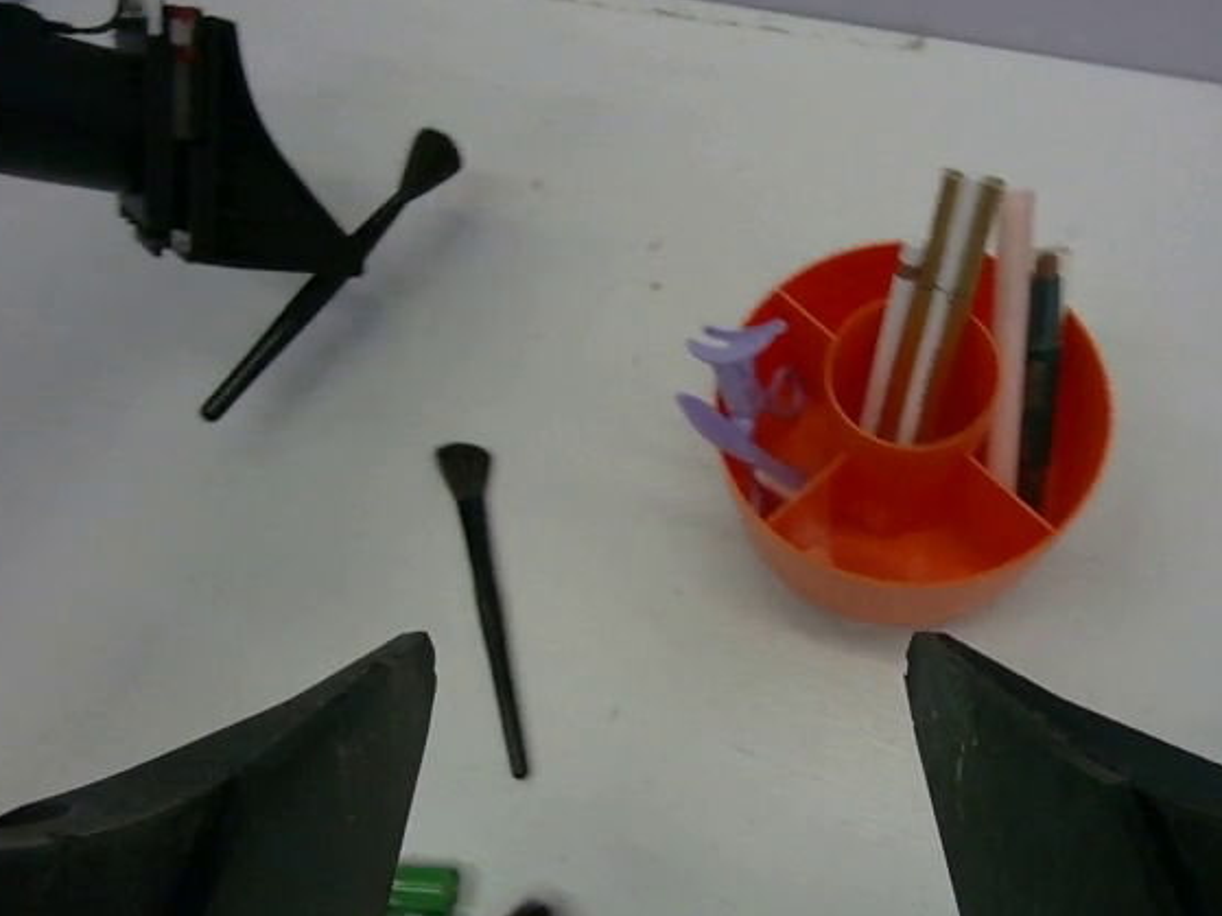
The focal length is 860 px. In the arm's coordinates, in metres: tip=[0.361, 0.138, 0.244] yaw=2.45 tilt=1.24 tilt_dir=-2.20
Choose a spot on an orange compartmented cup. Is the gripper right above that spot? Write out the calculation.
Orange compartmented cup: at (901, 534)
Where the gripper would land: (769, 790)
Offset right in the image ≈ 0.063 m
Offset up in the image ≈ 0.101 m
Image right, in the arm's axes = (cos(yaw), sin(yaw)) = (cos(2.45), sin(2.45)) = (-0.770, 0.638)
Image up, in the arm's axes = (-sin(yaw), cos(yaw)) = (-0.638, -0.770)
Move = offset right × image right + offset up × image up = 0.063 × (-0.770, 0.638) + 0.101 × (-0.638, -0.770) = (-0.113, -0.038) m
New position = tip + move = (0.361, 0.138) + (-0.113, -0.038) = (0.248, 0.100) m
Distance to move = √((-0.113)² + (-0.038)²) = 0.119 m
Lined up (within 0.02 m)? 0.119 ≥ 0.02, so no
